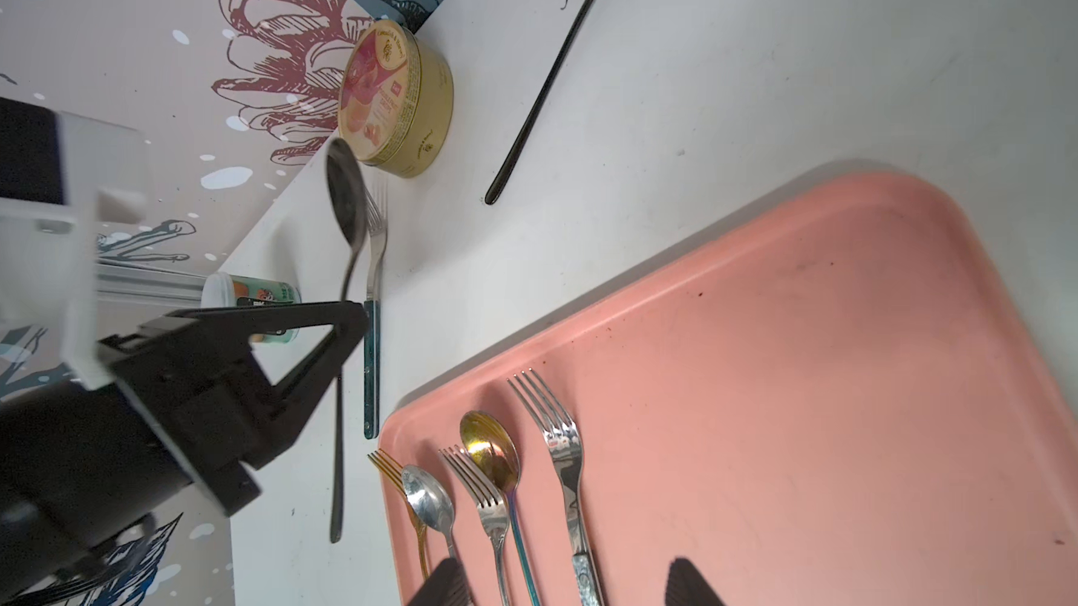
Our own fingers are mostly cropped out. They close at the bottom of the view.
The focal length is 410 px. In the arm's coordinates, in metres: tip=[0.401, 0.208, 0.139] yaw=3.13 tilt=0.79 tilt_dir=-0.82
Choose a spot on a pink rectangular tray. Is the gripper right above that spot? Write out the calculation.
Pink rectangular tray: at (810, 395)
Going straight down, the gripper lands at: (713, 477)
Offset right in the image ≈ 0.043 m
Offset up in the image ≈ 0.038 m
Image right, in the arm's axes = (cos(yaw), sin(yaw)) = (cos(3.13), sin(3.13)) = (-1.000, 0.012)
Image up, in the arm's axes = (-sin(yaw), cos(yaw)) = (-0.012, -1.000)
Move = offset right × image right + offset up × image up = 0.043 × (-1.000, 0.012) + 0.038 × (-0.012, -1.000) = (-0.043, -0.037) m
Target = tip + move = (0.401, 0.208) + (-0.043, -0.037) = (0.358, 0.171) m
Length of the move = √((-0.043)² + (-0.037)²) = 0.057 m
Lined up (within 0.02 m)? 0.057 ≥ 0.02, so no
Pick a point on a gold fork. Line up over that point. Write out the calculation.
Gold fork: at (386, 464)
Going straight down, the gripper lands at: (713, 477)
Offset right in the image ≈ -0.248 m
Offset up in the image ≈ -0.019 m, ignoring height (the point only appears above the landing spot because of the viewpoint)
Image right, in the arm's axes = (cos(yaw), sin(yaw)) = (cos(3.13), sin(3.13)) = (-1.000, 0.012)
Image up, in the arm's axes = (-sin(yaw), cos(yaw)) = (-0.012, -1.000)
Move = offset right × image right + offset up × image up = -0.248 × (-1.000, 0.012) + (-0.019) × (-0.012, -1.000) = (0.248, 0.016) m
Target = tip + move = (0.401, 0.208) + (0.248, 0.016) = (0.649, 0.224) m
Length of the move = √(0.248² + 0.016²) = 0.249 m
Lined up before moving (within 0.02 m)? 0.249 ≥ 0.02, so no
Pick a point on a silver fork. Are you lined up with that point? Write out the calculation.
Silver fork: at (556, 423)
Going straight down, the gripper lands at: (713, 477)
Offset right in the image ≈ -0.093 m
Offset up in the image ≈ 0.019 m
Image right, in the arm's axes = (cos(yaw), sin(yaw)) = (cos(3.13), sin(3.13)) = (-1.000, 0.012)
Image up, in the arm's axes = (-sin(yaw), cos(yaw)) = (-0.012, -1.000)
Move = offset right × image right + offset up × image up = -0.093 × (-1.000, 0.012) + 0.019 × (-0.012, -1.000) = (0.093, -0.020) m
Target = tip + move = (0.401, 0.208) + (0.093, -0.020) = (0.494, 0.188) m
Length of the move = √(0.093² + (-0.020)²) = 0.095 m
Lined up (within 0.02 m)? 0.095 ≥ 0.02, so no
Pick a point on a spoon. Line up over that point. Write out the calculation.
Spoon: at (487, 441)
Going straight down, the gripper lands at: (713, 477)
Offset right in the image ≈ -0.132 m
Offset up in the image ≈ 0.008 m
Image right, in the arm's axes = (cos(yaw), sin(yaw)) = (cos(3.13), sin(3.13)) = (-1.000, 0.012)
Image up, in the arm's axes = (-sin(yaw), cos(yaw)) = (-0.012, -1.000)
Move = offset right × image right + offset up × image up = -0.132 × (-1.000, 0.012) + 0.008 × (-0.012, -1.000) = (0.132, -0.010) m
Target = tip + move = (0.401, 0.208) + (0.132, -0.010) = (0.533, 0.198) m
Length of the move = √(0.132² + (-0.010)²) = 0.132 m
Lined up before moving (within 0.02 m)? 0.132 ≥ 0.02, so no
